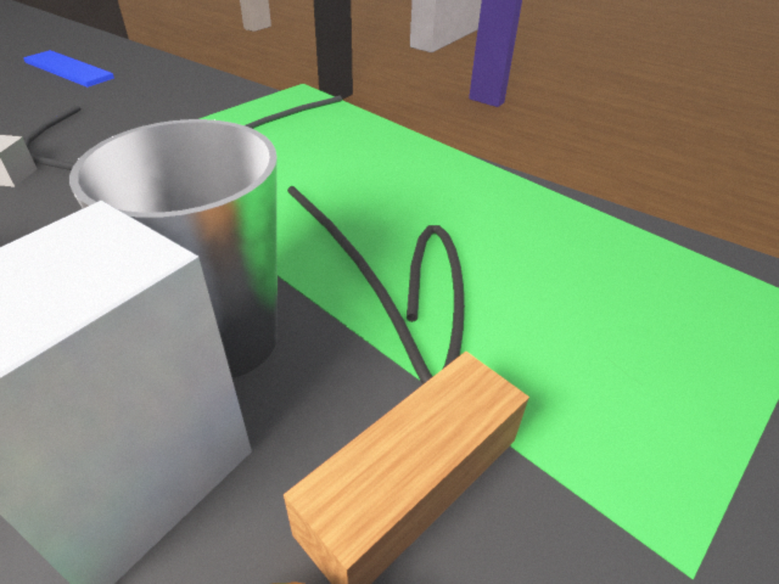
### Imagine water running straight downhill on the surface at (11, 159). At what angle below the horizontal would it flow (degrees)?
About 90°.

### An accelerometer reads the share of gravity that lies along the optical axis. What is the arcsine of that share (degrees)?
About 42°.

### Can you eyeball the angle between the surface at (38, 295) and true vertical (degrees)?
About 90°.

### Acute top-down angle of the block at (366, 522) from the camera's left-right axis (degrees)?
About 44°.

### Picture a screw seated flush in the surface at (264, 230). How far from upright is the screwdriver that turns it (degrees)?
About 83°.

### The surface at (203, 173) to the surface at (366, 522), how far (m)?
About 0.17m.

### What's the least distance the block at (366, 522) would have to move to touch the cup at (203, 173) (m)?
About 0.08m.

